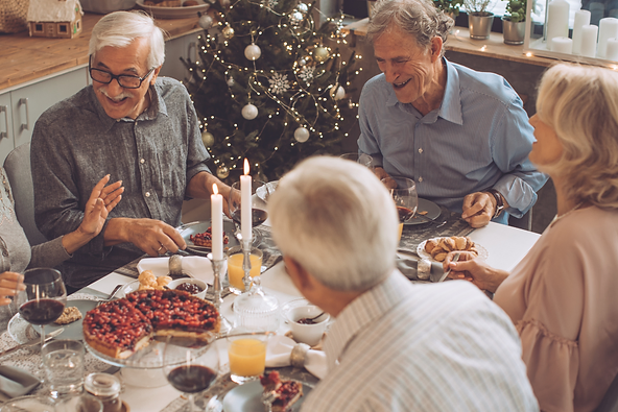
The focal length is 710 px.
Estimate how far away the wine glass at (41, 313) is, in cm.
144.5
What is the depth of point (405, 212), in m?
2.092
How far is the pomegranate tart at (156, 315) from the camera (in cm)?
153.5
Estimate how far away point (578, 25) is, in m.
3.420
